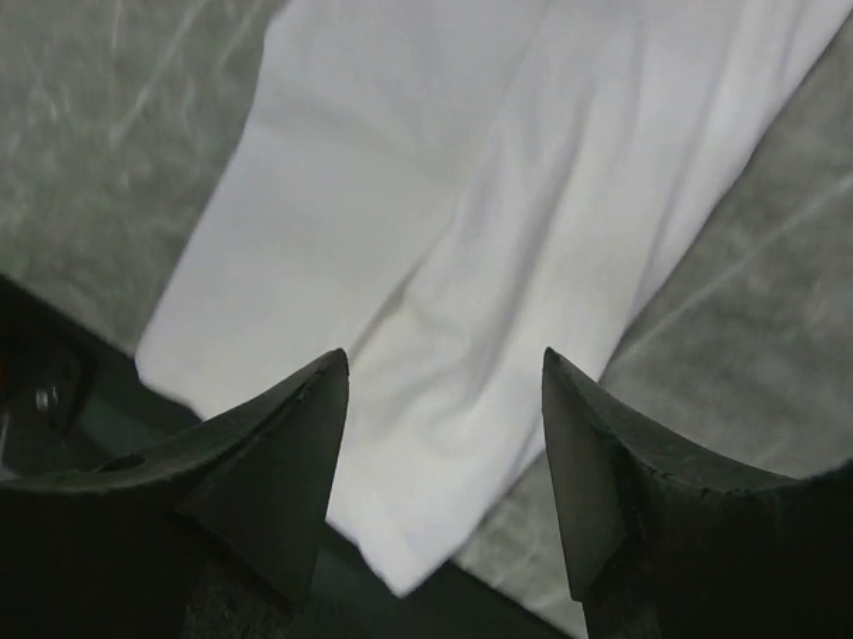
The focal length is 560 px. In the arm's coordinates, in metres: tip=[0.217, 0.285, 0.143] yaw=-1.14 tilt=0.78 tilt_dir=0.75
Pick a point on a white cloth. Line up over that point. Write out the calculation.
White cloth: at (486, 152)
Spot straight below the gripper: (531, 301)
Offset right in the image ≈ -0.022 m
Offset up in the image ≈ 0.071 m
Image right, in the arm's axes = (cos(yaw), sin(yaw)) = (cos(-1.14), sin(-1.14)) = (0.418, -0.909)
Image up, in the arm's axes = (-sin(yaw), cos(yaw)) = (0.909, 0.418)
Move = offset right * image right + offset up * image up = -0.022 * (0.418, -0.909) + 0.071 * (0.909, 0.418) = (0.055, 0.050) m
New position = tip + move = (0.217, 0.285) + (0.055, 0.050) = (0.272, 0.335) m
Distance to move = sqrt(0.055^2 + 0.050^2) = 0.074 m
Already lined up (within 0.02 m)? 0.074 >= 0.02, so no
